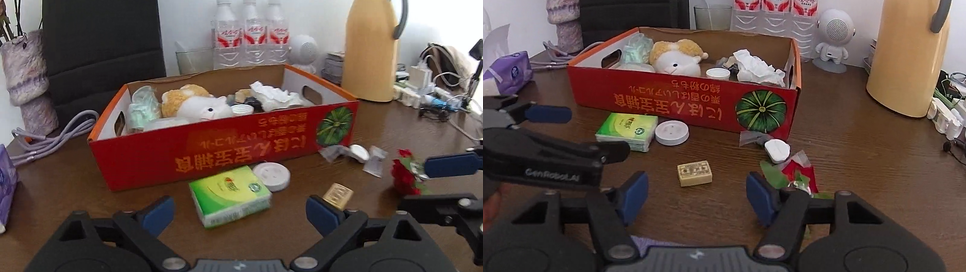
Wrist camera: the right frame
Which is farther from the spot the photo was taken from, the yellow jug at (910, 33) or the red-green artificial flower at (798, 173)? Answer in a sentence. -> As for the yellow jug at (910, 33) and the red-green artificial flower at (798, 173), the farther away is the yellow jug.
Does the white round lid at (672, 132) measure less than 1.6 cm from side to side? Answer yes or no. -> No
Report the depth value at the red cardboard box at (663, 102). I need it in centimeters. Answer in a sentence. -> The distance from the camera to the red cardboard box at (663, 102) is 31.8 cm.
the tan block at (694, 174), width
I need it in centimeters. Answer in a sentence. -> A gripper closing on the tan block at (694, 174) needs an opening of about 3.2 cm.
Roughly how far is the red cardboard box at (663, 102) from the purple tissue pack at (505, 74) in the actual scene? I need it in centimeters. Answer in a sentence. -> Taking depth into account, the red cardboard box at (663, 102) and the purple tissue pack at (505, 74) are 33.8 cm apart.
